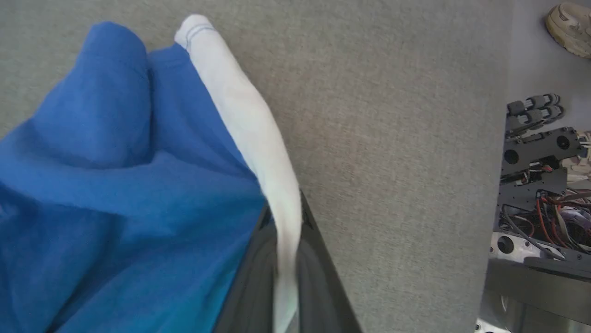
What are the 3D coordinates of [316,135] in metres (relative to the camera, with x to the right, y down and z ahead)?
(0.014, -0.015, 0.145)

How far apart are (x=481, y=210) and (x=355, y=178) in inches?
3.98

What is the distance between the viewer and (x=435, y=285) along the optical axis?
0.146 metres

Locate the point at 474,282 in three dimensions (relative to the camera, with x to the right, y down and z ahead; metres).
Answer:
(0.128, 0.088, 0.156)

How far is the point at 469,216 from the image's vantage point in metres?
0.157

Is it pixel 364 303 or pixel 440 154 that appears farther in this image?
pixel 440 154

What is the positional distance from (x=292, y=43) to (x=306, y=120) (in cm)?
5.8

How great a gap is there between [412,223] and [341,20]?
15.0 cm

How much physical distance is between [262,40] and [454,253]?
7.77 inches

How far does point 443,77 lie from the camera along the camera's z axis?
0.537 feet

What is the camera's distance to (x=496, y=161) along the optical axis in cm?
16.6

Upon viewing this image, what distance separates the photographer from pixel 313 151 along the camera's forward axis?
0.143 meters

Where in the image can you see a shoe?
[570, 25]

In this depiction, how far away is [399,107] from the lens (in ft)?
0.509

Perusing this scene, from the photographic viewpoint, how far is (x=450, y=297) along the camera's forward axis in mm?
150

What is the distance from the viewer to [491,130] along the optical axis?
0.546 ft

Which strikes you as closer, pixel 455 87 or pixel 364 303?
pixel 364 303
